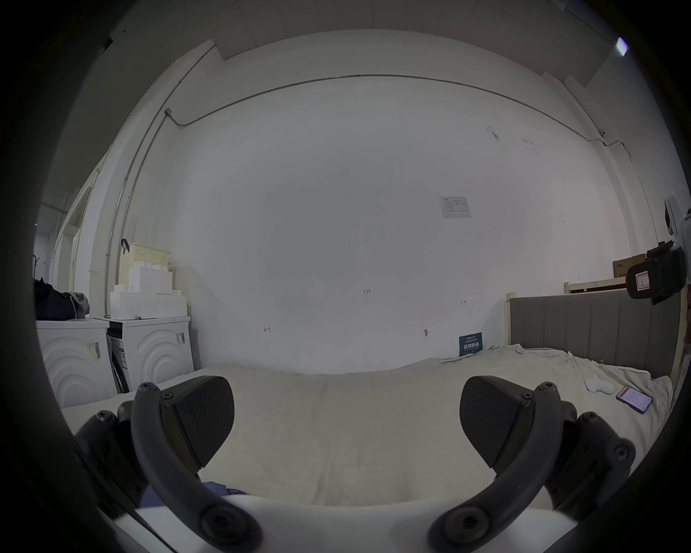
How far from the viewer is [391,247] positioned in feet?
3.98

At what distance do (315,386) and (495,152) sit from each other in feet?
7.19

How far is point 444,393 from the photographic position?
0.65 m

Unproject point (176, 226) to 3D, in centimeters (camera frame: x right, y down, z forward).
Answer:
(-150.4, -44.6, 136.9)

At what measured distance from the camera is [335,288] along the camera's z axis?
120.7 cm

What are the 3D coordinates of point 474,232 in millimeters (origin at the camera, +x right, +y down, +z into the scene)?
(874, -304, 1188)

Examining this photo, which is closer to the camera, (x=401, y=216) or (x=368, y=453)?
(x=368, y=453)

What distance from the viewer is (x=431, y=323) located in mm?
1141

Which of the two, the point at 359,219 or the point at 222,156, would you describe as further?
the point at 222,156

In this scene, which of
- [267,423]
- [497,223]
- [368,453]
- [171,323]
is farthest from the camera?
[497,223]

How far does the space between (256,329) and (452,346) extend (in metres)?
1.25

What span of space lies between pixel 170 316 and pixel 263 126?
172.8cm

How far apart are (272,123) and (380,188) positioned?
3.930ft

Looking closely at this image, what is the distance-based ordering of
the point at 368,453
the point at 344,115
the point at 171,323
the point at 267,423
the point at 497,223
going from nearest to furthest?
the point at 368,453 → the point at 267,423 → the point at 171,323 → the point at 497,223 → the point at 344,115

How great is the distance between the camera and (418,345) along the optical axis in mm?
1128

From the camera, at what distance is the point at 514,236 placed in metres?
1.15

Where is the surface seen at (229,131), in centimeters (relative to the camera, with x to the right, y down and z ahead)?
(-114.1, -143.0, 145.0)

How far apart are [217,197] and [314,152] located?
0.85 metres

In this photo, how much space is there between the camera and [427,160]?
1.27m

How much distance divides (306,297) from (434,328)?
0.80 m

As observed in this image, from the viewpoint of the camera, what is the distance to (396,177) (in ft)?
4.15

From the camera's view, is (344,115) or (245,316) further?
(344,115)

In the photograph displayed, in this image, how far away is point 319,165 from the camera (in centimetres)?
131.4
